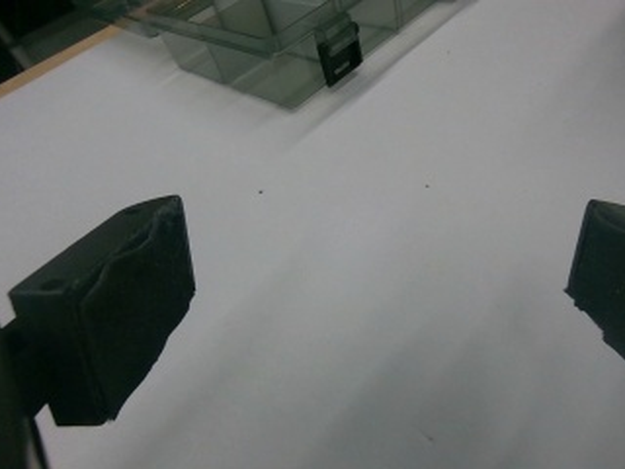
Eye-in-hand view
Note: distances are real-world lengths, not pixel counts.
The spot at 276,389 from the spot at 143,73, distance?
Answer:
27.8 cm
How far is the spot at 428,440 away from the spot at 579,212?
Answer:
Looks like 9.9 cm.
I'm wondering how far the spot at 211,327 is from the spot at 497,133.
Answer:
Just about 14.6 cm.
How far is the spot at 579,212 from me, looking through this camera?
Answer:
14.7 cm.
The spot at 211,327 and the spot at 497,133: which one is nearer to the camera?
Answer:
Looks like the spot at 211,327.
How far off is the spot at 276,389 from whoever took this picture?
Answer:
Close to 13.5 cm.
